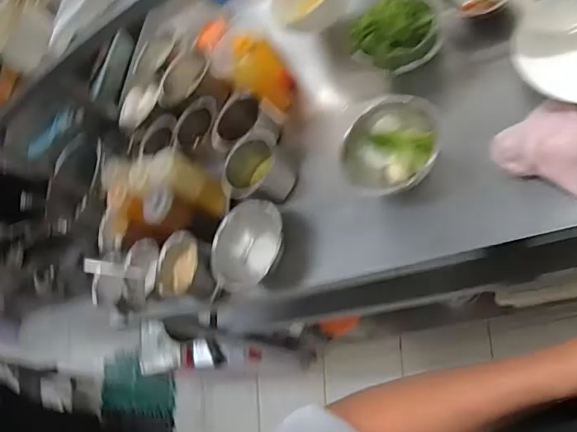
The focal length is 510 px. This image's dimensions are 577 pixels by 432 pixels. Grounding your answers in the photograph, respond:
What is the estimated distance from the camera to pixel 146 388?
6.916 feet

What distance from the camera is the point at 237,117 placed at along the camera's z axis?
100.9 cm

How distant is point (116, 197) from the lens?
990mm

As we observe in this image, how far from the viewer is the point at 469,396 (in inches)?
13.31

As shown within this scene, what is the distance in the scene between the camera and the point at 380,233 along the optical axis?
2.690 feet

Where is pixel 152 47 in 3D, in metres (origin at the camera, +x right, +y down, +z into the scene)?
(-0.397, -0.456, 1.321)

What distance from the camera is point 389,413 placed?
1.187ft

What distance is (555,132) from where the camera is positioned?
662 mm

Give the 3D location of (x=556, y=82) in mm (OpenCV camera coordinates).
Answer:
(402, -214, 683)

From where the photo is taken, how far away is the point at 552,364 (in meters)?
0.320

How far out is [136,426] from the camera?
2067 millimetres
